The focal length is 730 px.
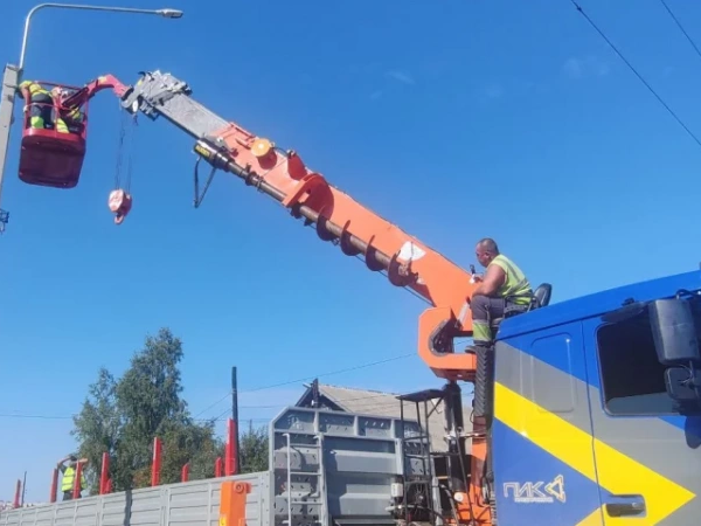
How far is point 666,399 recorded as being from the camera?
4.26 meters

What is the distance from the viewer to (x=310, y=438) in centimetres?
673

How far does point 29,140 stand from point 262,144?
2.71 m

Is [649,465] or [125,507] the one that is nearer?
[649,465]

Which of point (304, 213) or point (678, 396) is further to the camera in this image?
point (304, 213)

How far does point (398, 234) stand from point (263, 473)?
295cm

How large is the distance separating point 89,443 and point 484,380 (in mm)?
38612

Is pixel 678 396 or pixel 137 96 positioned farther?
pixel 137 96

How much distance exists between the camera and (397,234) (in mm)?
7914

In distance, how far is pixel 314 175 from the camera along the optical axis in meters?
8.49

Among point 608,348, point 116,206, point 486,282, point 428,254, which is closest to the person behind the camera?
point 608,348

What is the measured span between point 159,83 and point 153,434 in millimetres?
33670

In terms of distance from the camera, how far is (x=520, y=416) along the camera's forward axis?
5048mm

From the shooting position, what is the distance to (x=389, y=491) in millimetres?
7174

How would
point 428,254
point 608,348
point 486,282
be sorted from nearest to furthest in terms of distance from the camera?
point 608,348 < point 486,282 < point 428,254

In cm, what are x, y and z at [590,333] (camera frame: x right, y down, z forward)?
(153, 45, 478)

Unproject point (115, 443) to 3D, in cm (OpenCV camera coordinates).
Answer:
(-1322, 1014, 4018)

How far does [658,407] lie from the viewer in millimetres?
4281

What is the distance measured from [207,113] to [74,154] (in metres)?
2.34

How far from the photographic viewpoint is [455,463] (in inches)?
250

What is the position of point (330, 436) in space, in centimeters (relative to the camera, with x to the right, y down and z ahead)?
(-20, 164, 688)

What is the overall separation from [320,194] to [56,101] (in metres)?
3.18

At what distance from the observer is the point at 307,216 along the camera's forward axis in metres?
8.51
